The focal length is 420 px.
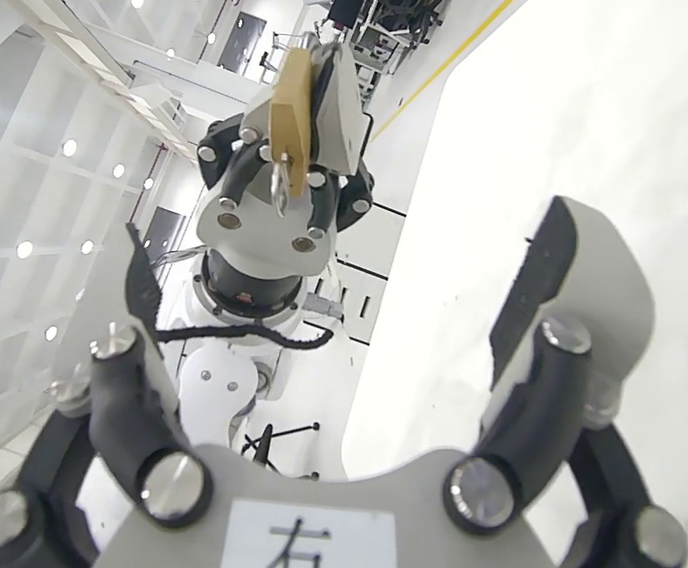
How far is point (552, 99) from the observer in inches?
13.26

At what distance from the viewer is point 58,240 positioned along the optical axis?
478.9 centimetres

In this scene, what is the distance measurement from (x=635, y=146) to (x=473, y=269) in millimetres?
174

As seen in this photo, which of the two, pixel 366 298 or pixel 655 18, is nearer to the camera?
pixel 655 18

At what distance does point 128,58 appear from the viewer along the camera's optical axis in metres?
4.21

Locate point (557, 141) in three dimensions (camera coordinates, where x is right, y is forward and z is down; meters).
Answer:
(0.166, 0.318, -0.109)

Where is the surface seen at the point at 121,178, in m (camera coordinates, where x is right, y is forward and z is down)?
(-3.039, 5.403, -1.416)

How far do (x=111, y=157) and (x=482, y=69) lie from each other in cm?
592.3

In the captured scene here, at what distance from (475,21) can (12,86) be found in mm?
3965

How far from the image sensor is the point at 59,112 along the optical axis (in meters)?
3.89

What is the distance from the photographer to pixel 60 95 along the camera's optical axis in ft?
12.43

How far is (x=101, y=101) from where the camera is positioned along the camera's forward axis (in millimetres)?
4490

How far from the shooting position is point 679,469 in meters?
0.19

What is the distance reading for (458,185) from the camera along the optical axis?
475mm

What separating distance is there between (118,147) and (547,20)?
6.04 metres

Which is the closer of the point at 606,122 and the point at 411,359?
the point at 606,122

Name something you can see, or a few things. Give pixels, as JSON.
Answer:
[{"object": "padlock", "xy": [295, 108]}, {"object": "small silver key", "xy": [281, 185]}]
